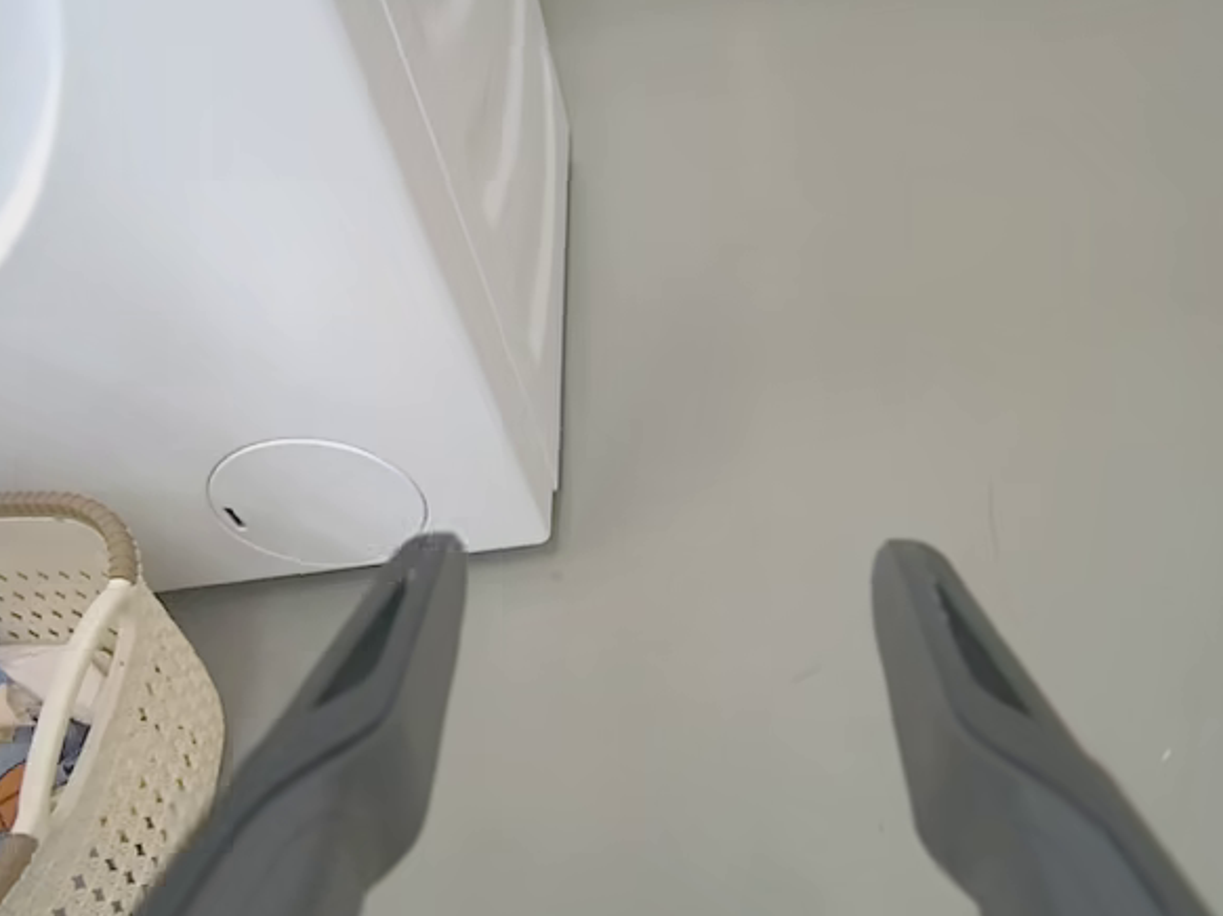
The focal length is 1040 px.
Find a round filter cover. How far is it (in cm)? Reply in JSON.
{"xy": [316, 503], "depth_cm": 50.9}
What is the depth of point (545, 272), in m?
0.62
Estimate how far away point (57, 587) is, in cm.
50.8
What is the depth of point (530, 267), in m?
0.57
